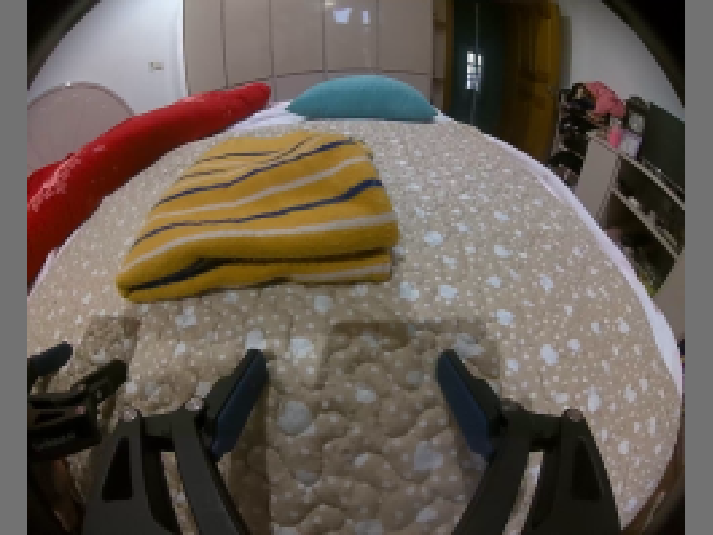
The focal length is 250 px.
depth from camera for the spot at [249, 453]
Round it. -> 9 cm.
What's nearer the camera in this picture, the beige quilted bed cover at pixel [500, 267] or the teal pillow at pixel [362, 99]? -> The beige quilted bed cover.
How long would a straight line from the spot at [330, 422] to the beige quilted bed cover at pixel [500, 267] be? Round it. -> 16 cm.
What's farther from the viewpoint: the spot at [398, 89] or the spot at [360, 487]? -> The spot at [398, 89].
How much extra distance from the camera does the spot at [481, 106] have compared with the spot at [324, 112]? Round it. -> 165 cm.
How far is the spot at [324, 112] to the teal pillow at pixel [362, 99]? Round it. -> 12 cm.
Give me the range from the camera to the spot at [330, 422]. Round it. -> 10 cm.
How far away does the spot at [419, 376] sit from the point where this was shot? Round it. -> 12 cm.
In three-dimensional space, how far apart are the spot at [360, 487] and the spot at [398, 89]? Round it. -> 83 cm.
